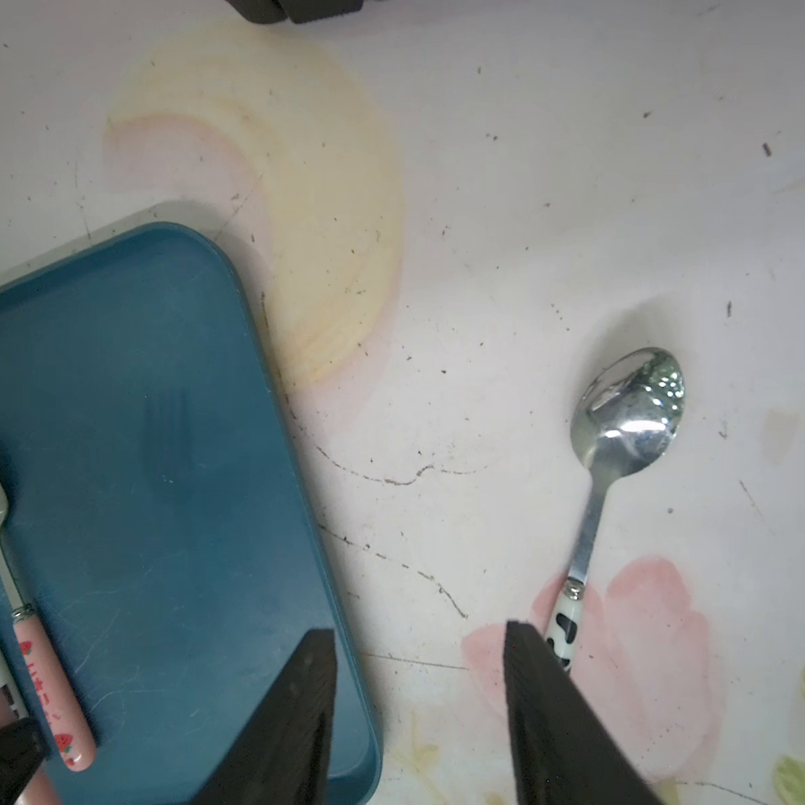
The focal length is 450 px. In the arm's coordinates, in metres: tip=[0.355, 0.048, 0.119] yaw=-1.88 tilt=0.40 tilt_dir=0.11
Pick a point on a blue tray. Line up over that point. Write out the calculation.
Blue tray: at (96, 378)
Going straight down, the gripper lands at: (458, 498)
Offset right in the image ≈ -0.174 m
Offset up in the image ≈ 0.046 m
Image right, in the arm's axes = (cos(yaw), sin(yaw)) = (cos(-1.88), sin(-1.88)) = (-0.304, -0.953)
Image up, in the arm's axes = (-sin(yaw), cos(yaw)) = (0.953, -0.304)
Move = offset right · image right + offset up · image up = -0.174 · (-0.304, -0.953) + 0.046 · (0.953, -0.304) = (0.097, 0.152) m
New position = tip + move = (0.355, 0.048) + (0.097, 0.152) = (0.452, 0.200) m
Distance to move = √(0.097² + 0.152²) = 0.180 m
Lined up to begin with (within 0.02 m)? 0.180 ≥ 0.02, so no
